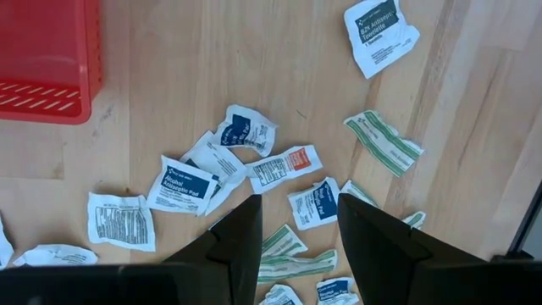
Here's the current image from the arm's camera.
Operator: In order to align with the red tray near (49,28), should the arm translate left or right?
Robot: left
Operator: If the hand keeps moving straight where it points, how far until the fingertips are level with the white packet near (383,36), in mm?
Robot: 135
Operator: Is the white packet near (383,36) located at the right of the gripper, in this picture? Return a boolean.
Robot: true
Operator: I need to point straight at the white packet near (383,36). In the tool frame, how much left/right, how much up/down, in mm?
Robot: right by 75 and up by 70
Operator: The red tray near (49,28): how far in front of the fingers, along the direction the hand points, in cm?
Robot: 9.5
